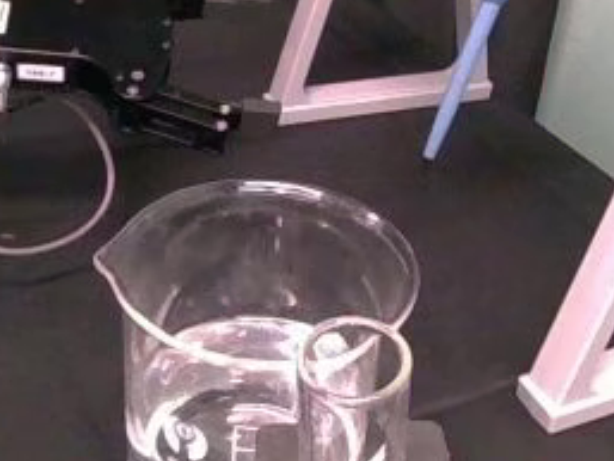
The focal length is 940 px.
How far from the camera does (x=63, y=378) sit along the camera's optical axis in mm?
410

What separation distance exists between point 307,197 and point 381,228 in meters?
0.030

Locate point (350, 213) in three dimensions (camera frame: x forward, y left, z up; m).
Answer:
(0.319, -0.014, 0.006)

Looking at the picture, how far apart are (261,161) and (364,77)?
0.468ft

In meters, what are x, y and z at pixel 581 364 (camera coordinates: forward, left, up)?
(0.395, -0.113, -0.054)

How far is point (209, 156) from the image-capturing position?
1.869 ft

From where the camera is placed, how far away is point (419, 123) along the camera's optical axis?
633 millimetres

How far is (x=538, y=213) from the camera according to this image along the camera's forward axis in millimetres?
557

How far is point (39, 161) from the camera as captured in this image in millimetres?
541

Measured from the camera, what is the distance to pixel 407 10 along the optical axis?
0.988 meters

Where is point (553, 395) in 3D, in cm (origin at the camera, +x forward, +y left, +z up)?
(41.0, -10.4, -6.9)

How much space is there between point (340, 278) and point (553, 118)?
2.685 ft

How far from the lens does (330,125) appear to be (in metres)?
0.618

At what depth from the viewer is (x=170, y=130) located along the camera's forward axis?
1.410ft

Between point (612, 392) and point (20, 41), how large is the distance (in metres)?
0.303

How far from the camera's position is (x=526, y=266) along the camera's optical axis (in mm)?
515
